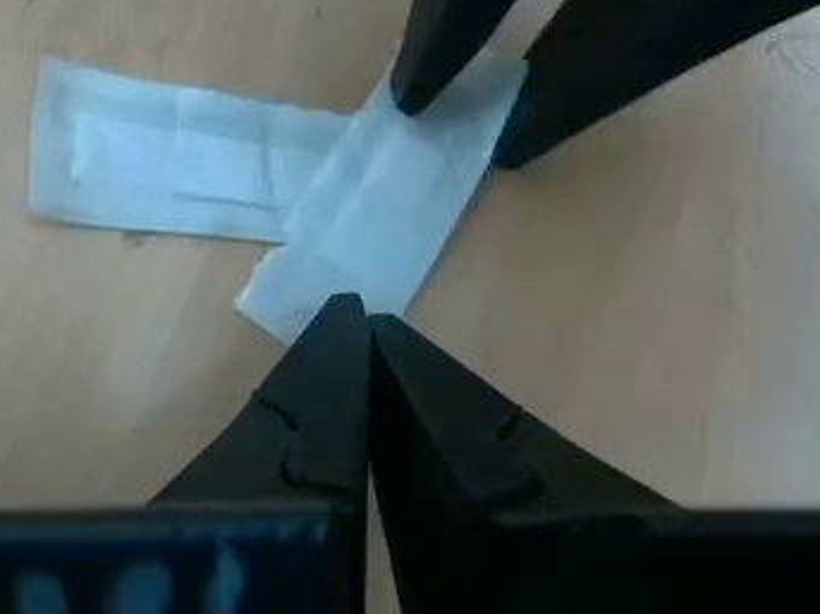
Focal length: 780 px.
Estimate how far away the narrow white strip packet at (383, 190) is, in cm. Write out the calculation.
Physical span ≈ 2.3 cm
Edges: (328, 156), (450, 232)
Span in the image = √((450 − 328)² + (232 − 156)²) = 144 px
Distance from the camera = focal length × physical span / span in the image = 780 × 2.3 / 144 = 12.5 cm
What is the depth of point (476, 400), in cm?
7.8
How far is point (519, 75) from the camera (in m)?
0.135
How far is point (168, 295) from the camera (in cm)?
10.4
